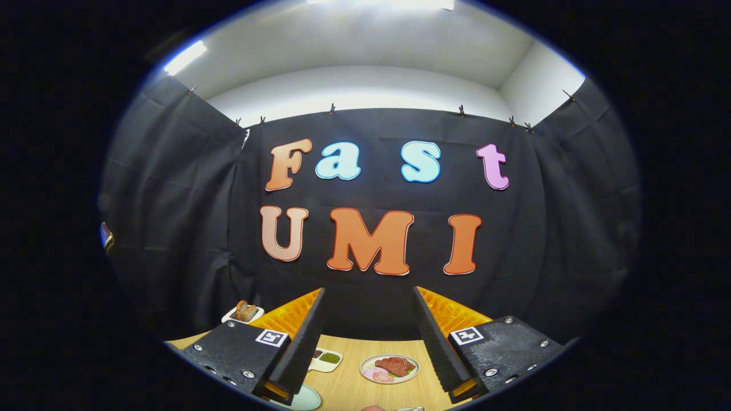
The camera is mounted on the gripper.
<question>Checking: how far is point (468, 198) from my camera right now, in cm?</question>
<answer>77.3</answer>
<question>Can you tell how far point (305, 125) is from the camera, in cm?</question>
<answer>95.3</answer>
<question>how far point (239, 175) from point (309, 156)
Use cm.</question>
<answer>50.1</answer>
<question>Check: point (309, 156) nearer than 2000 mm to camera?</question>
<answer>Yes</answer>
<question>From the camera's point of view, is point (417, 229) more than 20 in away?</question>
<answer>Yes</answer>
